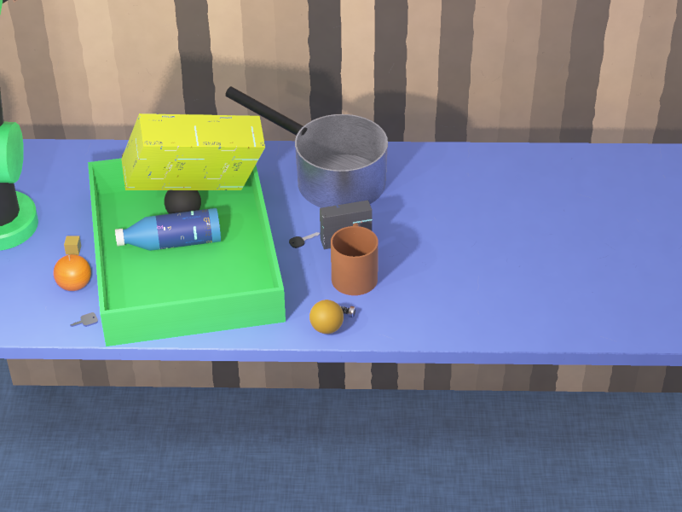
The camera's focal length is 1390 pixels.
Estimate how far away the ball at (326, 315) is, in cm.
220.8
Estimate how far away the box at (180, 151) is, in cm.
240.7
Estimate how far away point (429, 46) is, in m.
2.79
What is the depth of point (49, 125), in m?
2.94
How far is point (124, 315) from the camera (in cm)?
225.3
